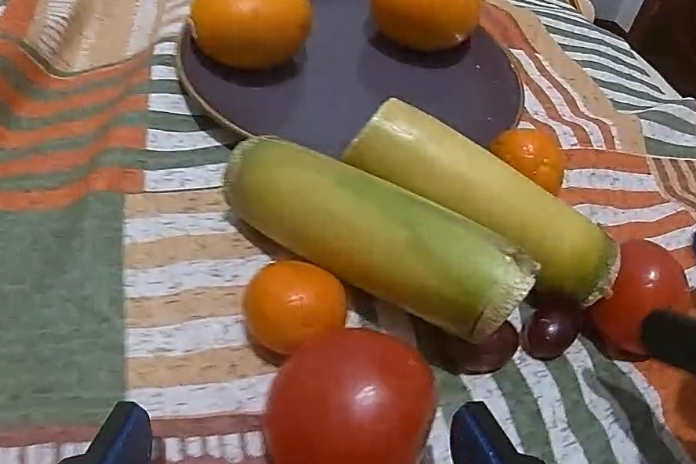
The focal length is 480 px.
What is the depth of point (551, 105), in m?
0.25
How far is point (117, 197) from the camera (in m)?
0.19
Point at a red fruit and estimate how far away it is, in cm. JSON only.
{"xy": [351, 404], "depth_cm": 11.6}
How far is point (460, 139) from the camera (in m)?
0.17
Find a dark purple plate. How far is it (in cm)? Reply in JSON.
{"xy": [317, 100], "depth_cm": 23.8}
